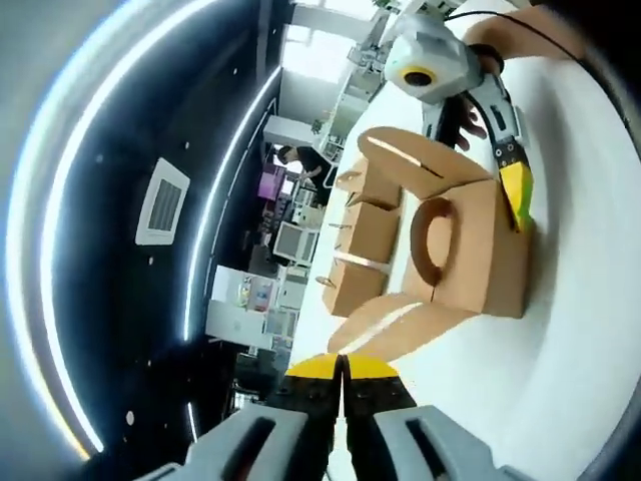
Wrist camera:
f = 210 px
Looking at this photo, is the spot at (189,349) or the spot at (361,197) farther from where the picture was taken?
the spot at (189,349)
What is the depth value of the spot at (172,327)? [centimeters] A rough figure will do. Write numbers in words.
two hundred seventy-five centimetres
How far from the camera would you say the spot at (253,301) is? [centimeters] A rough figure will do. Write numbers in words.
three hundred eighty-three centimetres
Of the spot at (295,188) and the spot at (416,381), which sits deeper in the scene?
the spot at (295,188)
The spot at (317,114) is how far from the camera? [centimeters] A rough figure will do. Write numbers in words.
five hundred thirty-one centimetres
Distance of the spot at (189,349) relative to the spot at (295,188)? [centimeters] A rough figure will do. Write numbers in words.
four hundred five centimetres
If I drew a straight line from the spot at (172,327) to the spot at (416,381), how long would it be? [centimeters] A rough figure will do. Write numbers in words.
four hundred two centimetres
